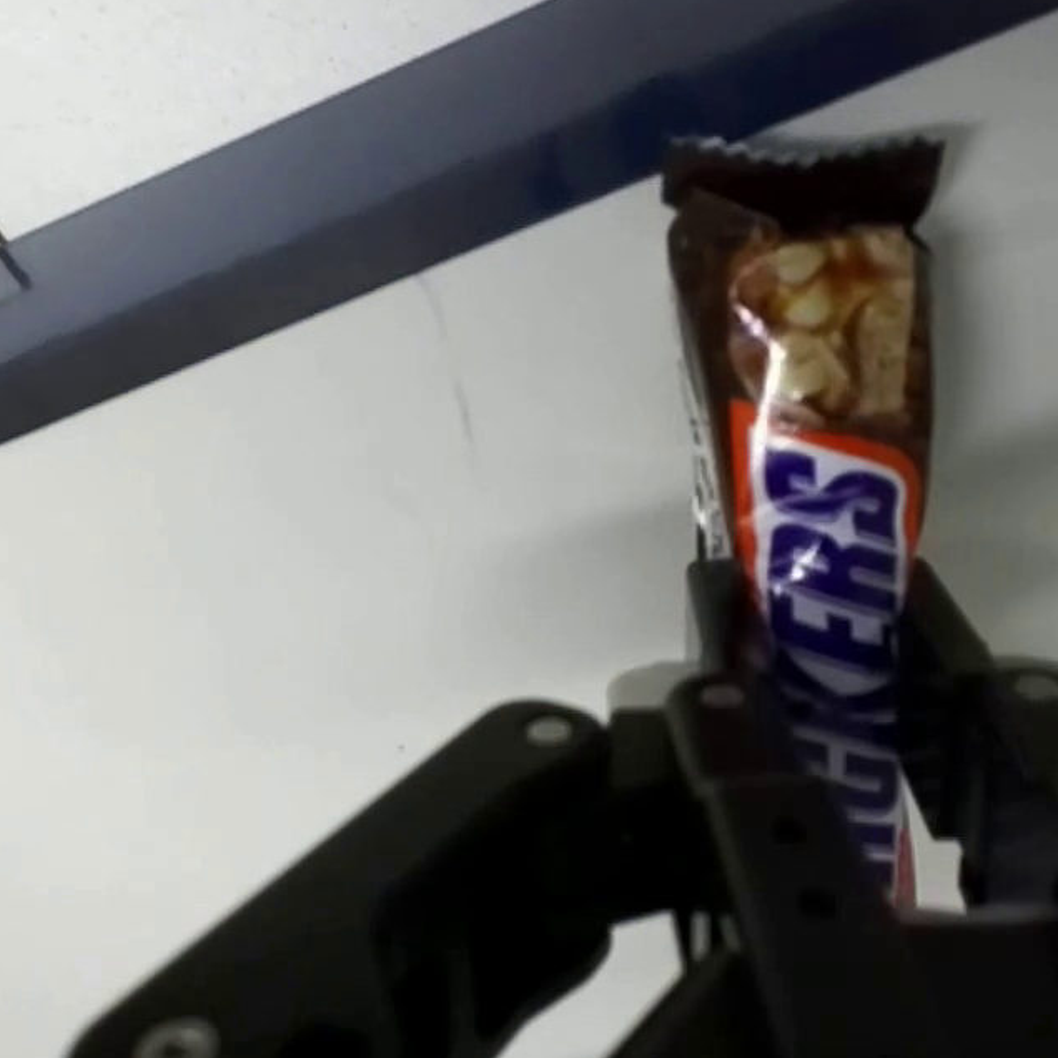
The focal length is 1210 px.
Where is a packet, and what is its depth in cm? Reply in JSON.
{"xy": [799, 258], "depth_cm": 14.0}
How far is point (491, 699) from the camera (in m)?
0.210
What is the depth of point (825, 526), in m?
0.147
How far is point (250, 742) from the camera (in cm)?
21.3
